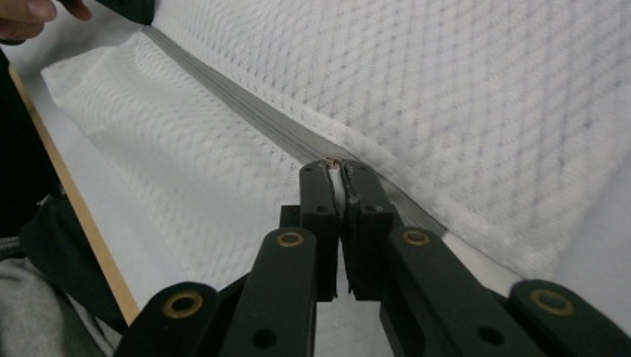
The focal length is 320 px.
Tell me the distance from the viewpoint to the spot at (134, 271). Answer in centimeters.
Approximately 18.7 centimeters.
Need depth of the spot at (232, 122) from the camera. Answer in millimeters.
Approximately 180 millimeters.
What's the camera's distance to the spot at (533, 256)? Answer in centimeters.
Approximately 9.0 centimeters.
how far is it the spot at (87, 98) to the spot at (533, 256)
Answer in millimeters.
Approximately 282 millimeters.
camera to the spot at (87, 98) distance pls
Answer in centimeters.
Approximately 23.5 centimeters.
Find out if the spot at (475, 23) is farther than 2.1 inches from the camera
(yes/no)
Yes.
